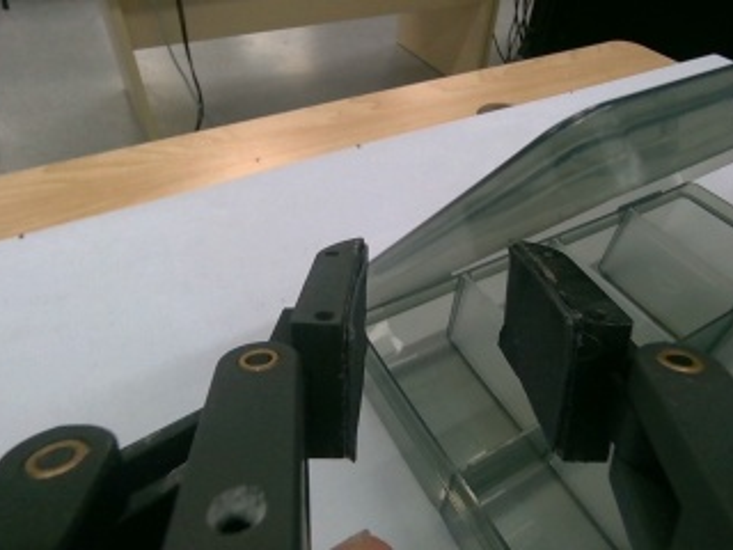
Looking at this photo, what's the depth of the spot at x=335, y=445, in millimetres?
About 83 mm
the depth at the spot at x=399, y=493, in millimetres?
About 177 mm
how much further back is the spot at x=511, y=131 compared to the spot at x=117, y=225
I need it in millimetres.
About 85 mm
For the spot at x=580, y=388 and the spot at x=74, y=315, whose distance to the camera is larger?
The spot at x=74, y=315
